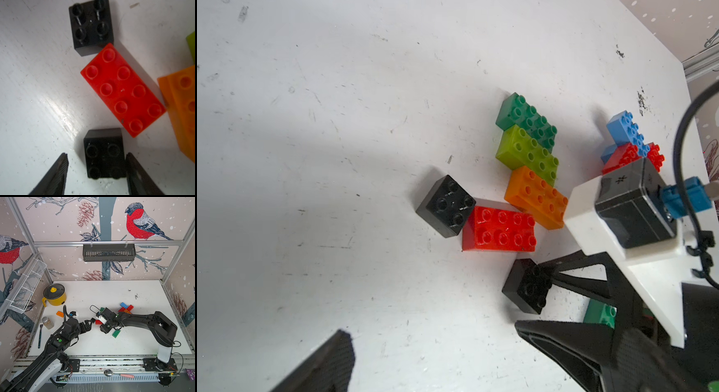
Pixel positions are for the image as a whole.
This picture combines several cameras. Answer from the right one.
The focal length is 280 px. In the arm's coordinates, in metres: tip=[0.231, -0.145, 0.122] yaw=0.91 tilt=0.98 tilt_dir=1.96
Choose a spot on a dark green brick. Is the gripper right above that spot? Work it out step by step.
Dark green brick: at (527, 115)
Where the gripper would land: (382, 318)
Offset right in the picture ≈ 0.115 m
Offset up in the picture ≈ 0.170 m
Picture right, in the arm's axes = (cos(yaw), sin(yaw)) = (cos(0.91), sin(0.91)) = (0.614, 0.790)
Picture up, in the arm's axes = (-sin(yaw), cos(yaw)) = (-0.790, 0.614)
Move = offset right * picture right + offset up * picture up = 0.115 * (0.614, 0.790) + 0.170 * (-0.790, 0.614) = (-0.064, 0.195) m
Goal = tip + move = (0.231, -0.145) + (-0.064, 0.195) = (0.167, 0.050) m
Length of the move = sqrt((-0.064)^2 + 0.195^2) = 0.205 m
Lined up (within 0.02 m)? 0.205 >= 0.02, so no
